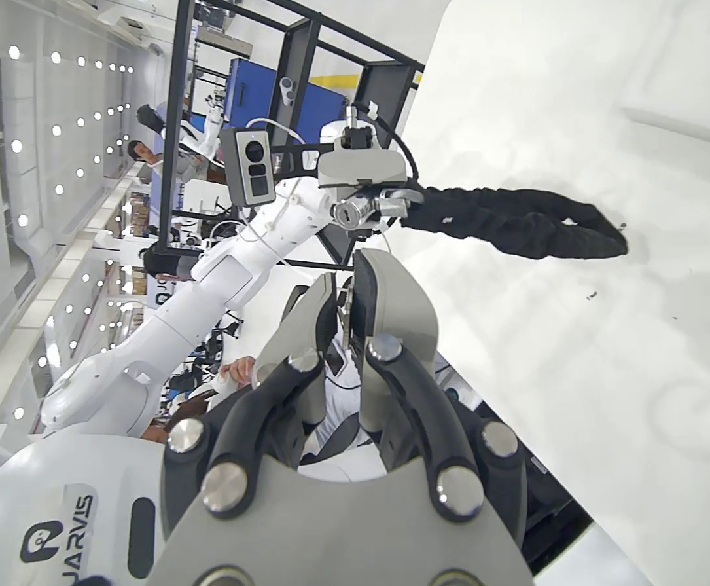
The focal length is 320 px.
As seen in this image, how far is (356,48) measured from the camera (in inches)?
78.76

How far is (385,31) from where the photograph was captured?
174.3 centimetres

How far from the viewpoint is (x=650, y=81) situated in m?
0.268

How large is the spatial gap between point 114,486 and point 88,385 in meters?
0.178

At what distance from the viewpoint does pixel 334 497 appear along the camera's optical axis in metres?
0.058

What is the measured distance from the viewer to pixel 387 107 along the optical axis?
107.4cm

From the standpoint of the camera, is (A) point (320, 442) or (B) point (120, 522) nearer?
(B) point (120, 522)

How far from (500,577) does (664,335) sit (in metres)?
0.380

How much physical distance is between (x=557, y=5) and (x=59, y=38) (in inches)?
278.71

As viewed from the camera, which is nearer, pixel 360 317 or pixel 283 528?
pixel 283 528

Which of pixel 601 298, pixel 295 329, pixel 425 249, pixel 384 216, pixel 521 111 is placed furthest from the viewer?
pixel 425 249

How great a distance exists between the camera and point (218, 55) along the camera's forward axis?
12.918ft

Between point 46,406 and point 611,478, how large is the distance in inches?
27.14

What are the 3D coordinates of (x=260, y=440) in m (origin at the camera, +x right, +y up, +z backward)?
(-0.020, -0.030, -0.066)

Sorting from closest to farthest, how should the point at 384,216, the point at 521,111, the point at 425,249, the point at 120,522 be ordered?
1. the point at 384,216
2. the point at 120,522
3. the point at 521,111
4. the point at 425,249

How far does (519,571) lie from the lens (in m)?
0.050

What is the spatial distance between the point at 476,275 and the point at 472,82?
33.6 centimetres

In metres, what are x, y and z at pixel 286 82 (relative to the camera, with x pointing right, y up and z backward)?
(-0.239, 0.721, -1.005)

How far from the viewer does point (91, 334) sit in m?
5.473

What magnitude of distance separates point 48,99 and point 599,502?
23.691 ft

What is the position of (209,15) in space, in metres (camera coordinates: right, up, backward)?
(-2.190, 4.146, -4.167)

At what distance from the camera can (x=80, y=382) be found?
0.405 meters

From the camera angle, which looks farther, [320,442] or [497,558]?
[320,442]
